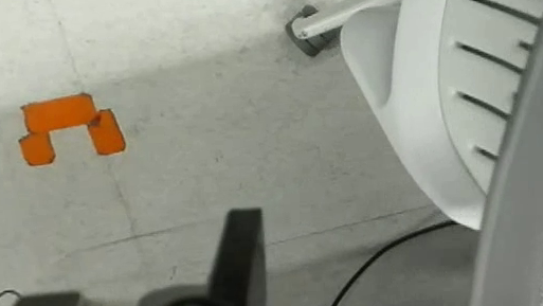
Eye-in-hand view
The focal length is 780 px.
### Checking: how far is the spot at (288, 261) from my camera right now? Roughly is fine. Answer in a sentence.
The depth is 1.3 m.

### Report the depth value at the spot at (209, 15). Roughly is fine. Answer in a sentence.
Its depth is about 1.2 m.

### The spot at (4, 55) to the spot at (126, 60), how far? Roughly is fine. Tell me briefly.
About 0.2 m apart.

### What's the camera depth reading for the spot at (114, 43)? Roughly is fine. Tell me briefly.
1.2 m.

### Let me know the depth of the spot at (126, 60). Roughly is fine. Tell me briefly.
1.2 m.

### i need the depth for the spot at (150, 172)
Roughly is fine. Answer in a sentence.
The camera is 1.3 m from the spot at (150, 172).

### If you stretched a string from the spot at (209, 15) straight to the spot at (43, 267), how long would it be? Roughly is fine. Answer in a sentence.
My estimate is 0.5 m.

